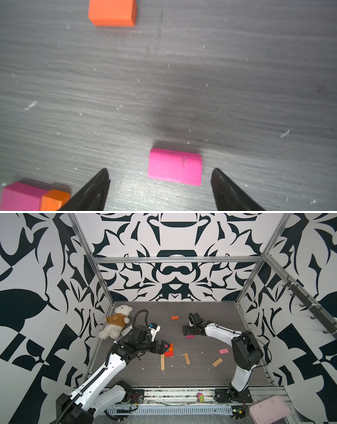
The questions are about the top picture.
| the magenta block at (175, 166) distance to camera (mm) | 131 |
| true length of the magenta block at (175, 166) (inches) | 2 |
